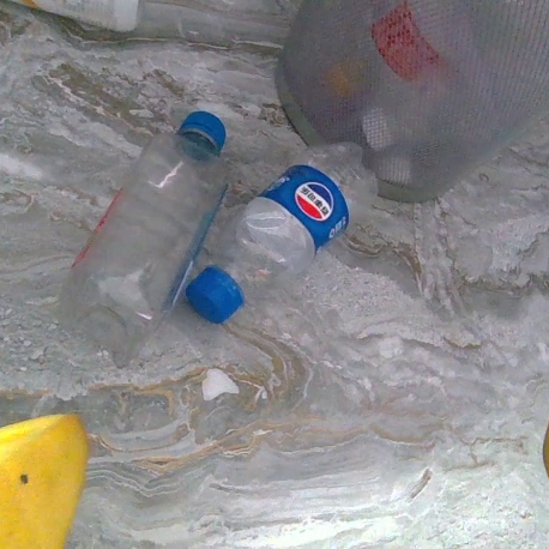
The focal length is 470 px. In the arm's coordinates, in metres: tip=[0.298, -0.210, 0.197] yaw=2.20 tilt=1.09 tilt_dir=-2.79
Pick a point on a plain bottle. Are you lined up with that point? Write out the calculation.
Plain bottle: at (145, 243)
Going straight down, the gripper lands at: (145, 513)
Offset right in the image ≈ -0.031 m
Offset up in the image ≈ 0.115 m
Image right, in the arm's axes = (cos(yaw), sin(yaw)) = (cos(2.20), sin(2.20)) = (-0.589, 0.808)
Image up, in the arm's axes = (-sin(yaw), cos(yaw)) = (-0.808, -0.589)
Move = offset right * image right + offset up * image up = -0.031 * (-0.589, 0.808) + 0.115 * (-0.808, -0.589) = (-0.075, -0.093) m
Target = tip + move = (0.298, -0.210) + (-0.075, -0.093) = (0.223, -0.303) m
Length of the move = sqrt((-0.075)^2 + (-0.093)^2) = 0.119 m
Lined up (within 0.02 m)? 0.119 >= 0.02, so no
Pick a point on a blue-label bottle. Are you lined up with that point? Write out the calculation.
Blue-label bottle: at (283, 228)
Going straight down, the gripper lands at: (145, 513)
Offset right in the image ≈ 0.044 m
Offset up in the image ≈ 0.149 m
Image right, in the arm's axes = (cos(yaw), sin(yaw)) = (cos(2.20), sin(2.20)) = (-0.589, 0.808)
Image up, in the arm's axes = (-sin(yaw), cos(yaw)) = (-0.808, -0.589)
Move = offset right * image right + offset up * image up = 0.044 * (-0.589, 0.808) + 0.149 * (-0.808, -0.589) = (-0.146, -0.052) m
Target = tip + move = (0.298, -0.210) + (-0.146, -0.052) = (0.152, -0.262) m
Length of the move = sqrt((-0.146)^2 + (-0.052)^2) = 0.155 m
Lined up (within 0.02 m)? 0.155 >= 0.02, so no
